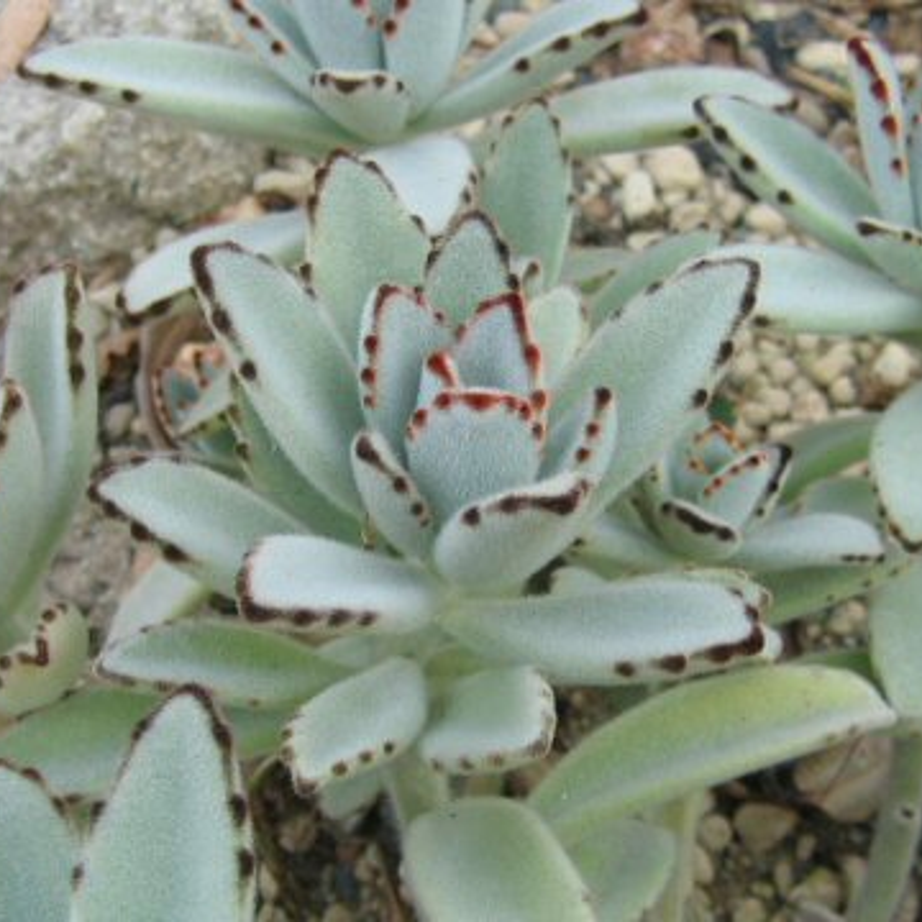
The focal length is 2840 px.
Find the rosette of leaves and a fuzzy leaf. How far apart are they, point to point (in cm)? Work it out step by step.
Rosette of leaves: at (436, 482), depth ~ 47.5 cm
Fuzzy leaf: at (703, 741), depth ~ 51.8 cm
Gap across the image ~ 6.8 cm
Depth gap = 51.8 - 47.5 = 4.3 cm
Total distance = sqrt(gap across the image**2 + depth gap**2) = sqrt(6.8**2 + 4.3**2) = 8.0 cm
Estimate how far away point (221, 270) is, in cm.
48.3
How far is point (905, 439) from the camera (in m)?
0.554
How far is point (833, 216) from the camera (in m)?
0.575
